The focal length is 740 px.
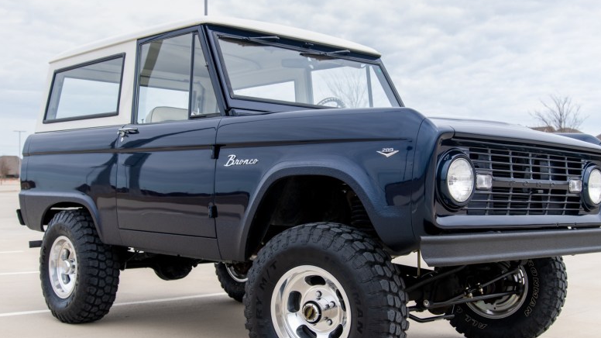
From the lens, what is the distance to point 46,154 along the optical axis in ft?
20.7

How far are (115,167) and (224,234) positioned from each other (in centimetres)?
135

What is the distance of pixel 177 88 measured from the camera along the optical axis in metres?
5.30

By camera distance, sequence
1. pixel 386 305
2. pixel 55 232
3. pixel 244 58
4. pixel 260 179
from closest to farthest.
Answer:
pixel 386 305, pixel 260 179, pixel 244 58, pixel 55 232

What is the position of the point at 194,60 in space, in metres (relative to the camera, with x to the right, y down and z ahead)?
(-0.73, -0.74, 5.10)

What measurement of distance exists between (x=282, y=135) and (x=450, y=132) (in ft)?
3.34

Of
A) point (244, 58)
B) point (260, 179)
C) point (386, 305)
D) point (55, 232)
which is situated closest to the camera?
point (386, 305)

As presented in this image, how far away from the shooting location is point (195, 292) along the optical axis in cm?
787

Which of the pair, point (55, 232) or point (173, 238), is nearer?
point (173, 238)

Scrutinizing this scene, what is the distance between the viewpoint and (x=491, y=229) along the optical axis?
3916mm

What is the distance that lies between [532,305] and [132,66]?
343 centimetres

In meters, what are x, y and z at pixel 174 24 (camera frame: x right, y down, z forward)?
(-0.90, -1.04, 5.35)

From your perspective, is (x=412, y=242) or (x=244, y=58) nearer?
(x=412, y=242)

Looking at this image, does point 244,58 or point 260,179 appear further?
point 244,58

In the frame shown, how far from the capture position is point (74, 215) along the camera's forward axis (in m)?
5.96

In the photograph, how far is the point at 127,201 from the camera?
5321 millimetres

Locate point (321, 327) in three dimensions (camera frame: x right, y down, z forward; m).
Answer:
(0.11, 0.85, 3.95)

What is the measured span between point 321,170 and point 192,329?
2.52m

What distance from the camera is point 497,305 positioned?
5.21 metres

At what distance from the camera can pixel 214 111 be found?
489 centimetres

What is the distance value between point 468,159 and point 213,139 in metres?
1.65

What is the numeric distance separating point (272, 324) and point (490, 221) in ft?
4.25

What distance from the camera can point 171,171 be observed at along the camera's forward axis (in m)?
4.91
